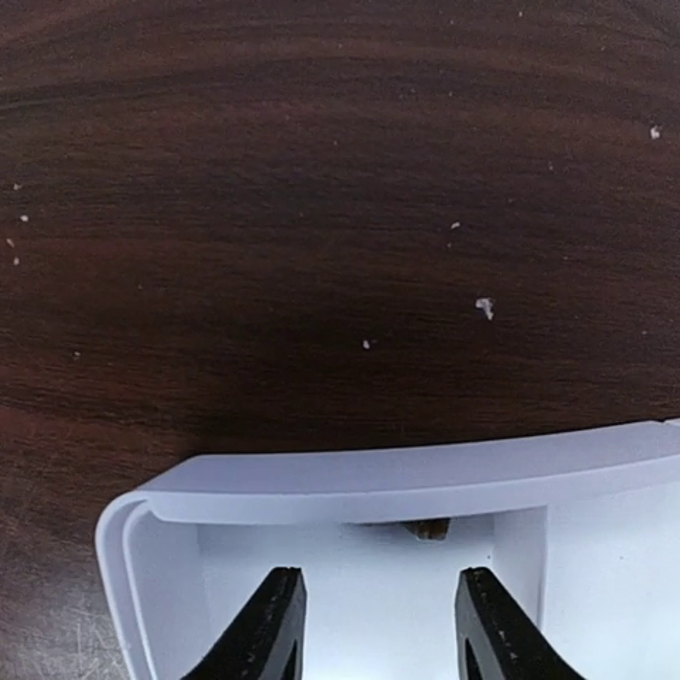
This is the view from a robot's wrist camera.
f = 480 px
From the end effector fingertips to the white compartment tray at <638, 537> it is 8.0cm.
